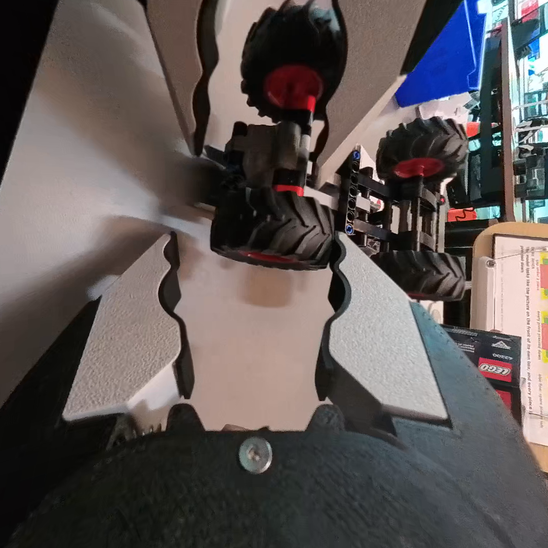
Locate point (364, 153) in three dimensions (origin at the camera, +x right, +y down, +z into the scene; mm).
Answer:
(114, -155, 362)

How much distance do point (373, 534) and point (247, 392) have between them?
0.186 metres

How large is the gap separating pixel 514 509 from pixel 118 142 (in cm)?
18.9

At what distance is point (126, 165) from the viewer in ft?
0.482

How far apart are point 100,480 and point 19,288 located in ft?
0.363

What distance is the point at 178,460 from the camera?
50 mm

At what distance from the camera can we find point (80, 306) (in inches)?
5.24

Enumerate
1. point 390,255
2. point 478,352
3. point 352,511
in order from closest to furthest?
point 352,511 < point 390,255 < point 478,352

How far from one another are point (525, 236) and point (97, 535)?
1.932 feet

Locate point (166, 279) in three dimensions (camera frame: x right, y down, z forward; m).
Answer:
(-0.038, 0.001, 0.096)

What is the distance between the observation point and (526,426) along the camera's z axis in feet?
1.372

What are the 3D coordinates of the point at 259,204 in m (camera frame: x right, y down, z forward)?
(-0.006, -0.027, 0.107)

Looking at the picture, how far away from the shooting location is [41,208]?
0.392 feet

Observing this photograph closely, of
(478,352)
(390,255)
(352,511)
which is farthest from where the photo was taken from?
(478,352)

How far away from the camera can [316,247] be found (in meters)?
0.116

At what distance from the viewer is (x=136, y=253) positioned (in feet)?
0.501

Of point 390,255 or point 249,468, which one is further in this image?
point 390,255

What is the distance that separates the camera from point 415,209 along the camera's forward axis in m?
0.191

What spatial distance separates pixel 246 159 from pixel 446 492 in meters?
0.132

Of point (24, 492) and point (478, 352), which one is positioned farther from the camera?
point (478, 352)

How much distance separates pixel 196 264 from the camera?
183mm

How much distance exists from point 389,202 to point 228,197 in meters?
0.133
